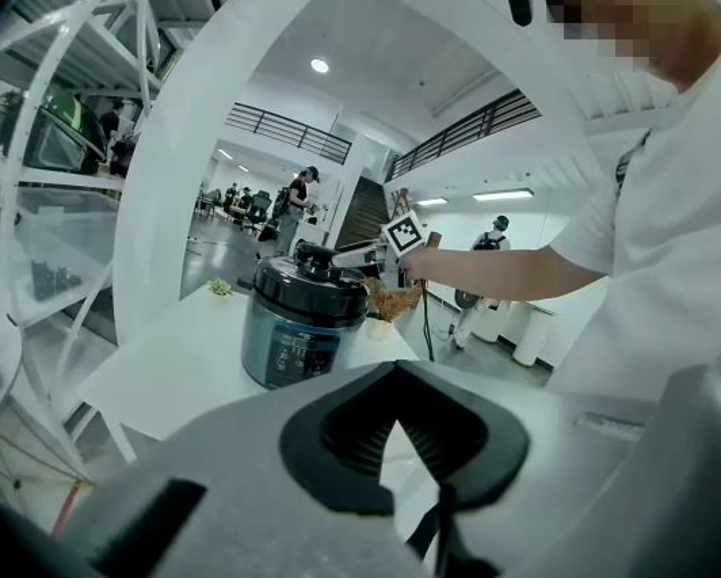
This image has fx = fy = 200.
From where the picture was taken, the cooker at <304, 327> is about 33 centimeters away.
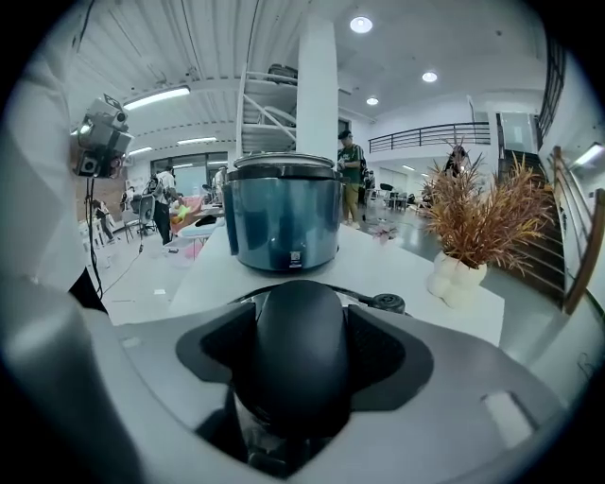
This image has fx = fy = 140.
From where the picture was taken, point <294, 291> is about 11 centimeters away.
